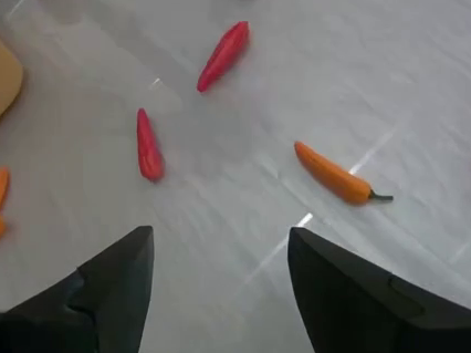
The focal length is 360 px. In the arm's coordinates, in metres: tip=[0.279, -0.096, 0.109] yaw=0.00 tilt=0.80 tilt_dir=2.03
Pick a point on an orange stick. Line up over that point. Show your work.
Orange stick: pixel (338, 176)
Going straight down, the gripper lands at: (286, 269)
Gap right in the image ≈ 0.034 m
Gap up in the image ≈ 0.048 m
Image right, in the arm's axes = (cos(yaw), sin(yaw)) = (cos(0.00), sin(0.00)) = (1.000, 0.000)
Image up, in the arm's axes = (-sin(yaw), cos(yaw)) = (0.000, 1.000)
Move = gap right × image right + gap up × image up = 0.034 × (1.000, 0.000) + 0.048 × (0.000, 1.000) = (0.034, 0.048) m
Goal = tip + move = (0.279, -0.096) + (0.034, 0.048) = (0.313, -0.048) m
Length of the move = √(0.034² + 0.048²) = 0.059 m
Already lined up (within 0.02 m)? 0.059 ≥ 0.02, so no
